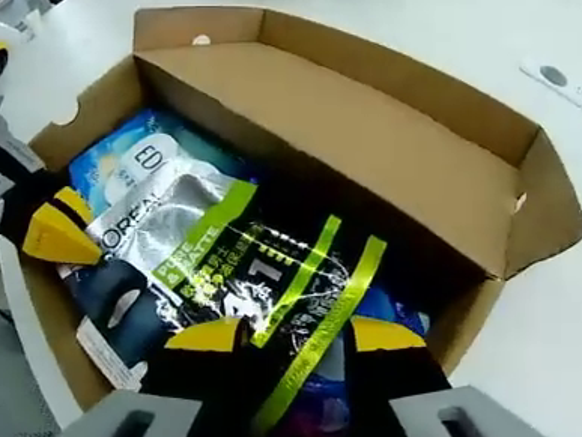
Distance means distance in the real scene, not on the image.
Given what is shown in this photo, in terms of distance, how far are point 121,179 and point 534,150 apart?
0.992 ft

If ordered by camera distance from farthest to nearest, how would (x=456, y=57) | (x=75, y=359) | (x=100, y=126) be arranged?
1. (x=456, y=57)
2. (x=100, y=126)
3. (x=75, y=359)

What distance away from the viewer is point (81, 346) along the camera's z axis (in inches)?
5.25

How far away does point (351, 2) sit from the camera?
369 millimetres

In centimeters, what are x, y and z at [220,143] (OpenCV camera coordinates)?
(-4.8, -5.0, 20.5)

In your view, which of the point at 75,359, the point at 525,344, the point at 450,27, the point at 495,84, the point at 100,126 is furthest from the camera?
the point at 450,27

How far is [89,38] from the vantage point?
485 millimetres

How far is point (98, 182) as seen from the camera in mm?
222

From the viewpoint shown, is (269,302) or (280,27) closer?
(269,302)

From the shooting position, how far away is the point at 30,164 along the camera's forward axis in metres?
0.151

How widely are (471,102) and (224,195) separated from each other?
0.630ft

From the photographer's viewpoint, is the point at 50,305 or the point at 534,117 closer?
the point at 50,305

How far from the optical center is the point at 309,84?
220 millimetres

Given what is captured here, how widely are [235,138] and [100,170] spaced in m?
0.136

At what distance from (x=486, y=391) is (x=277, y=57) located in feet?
1.030

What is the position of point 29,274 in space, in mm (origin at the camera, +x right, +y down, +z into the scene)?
(-150, 38, 135)

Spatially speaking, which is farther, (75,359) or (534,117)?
(534,117)

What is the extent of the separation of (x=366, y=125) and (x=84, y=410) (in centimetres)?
21.1

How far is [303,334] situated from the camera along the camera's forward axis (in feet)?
0.405

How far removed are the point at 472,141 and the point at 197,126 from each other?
0.690ft

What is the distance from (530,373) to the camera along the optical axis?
14.3cm

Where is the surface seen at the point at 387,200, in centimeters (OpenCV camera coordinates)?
(3.8, -0.7, 12.0)

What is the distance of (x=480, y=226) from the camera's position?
0.122 m
